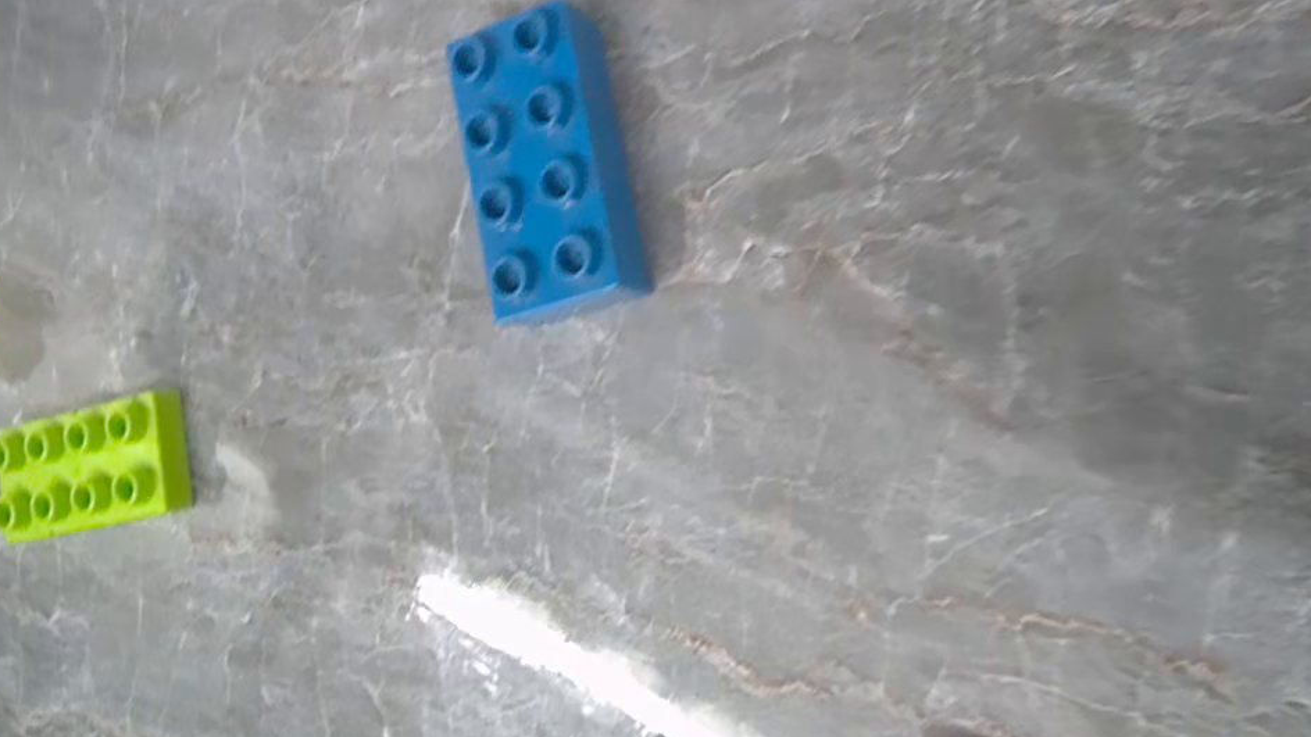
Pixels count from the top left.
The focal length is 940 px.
the blue lego brick at x=525, y=72 width (real) - 3.5 centimeters
viewer distance to the blue lego brick at x=525, y=72 - 21.2 centimeters
longest side of the blue lego brick at x=525, y=72 - 6.3 centimeters
